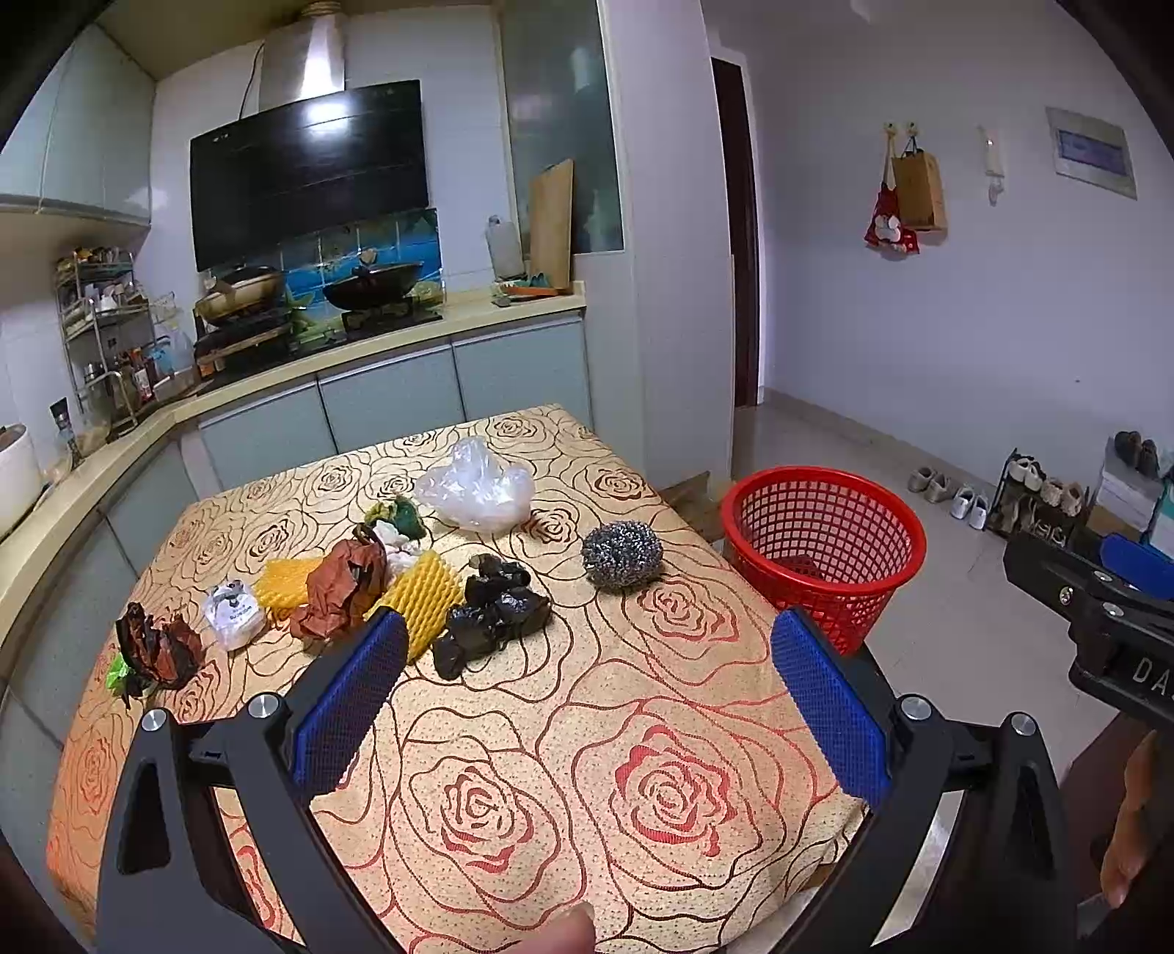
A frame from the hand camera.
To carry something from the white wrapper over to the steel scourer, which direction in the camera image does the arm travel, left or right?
right

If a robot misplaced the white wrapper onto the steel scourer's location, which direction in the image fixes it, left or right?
left

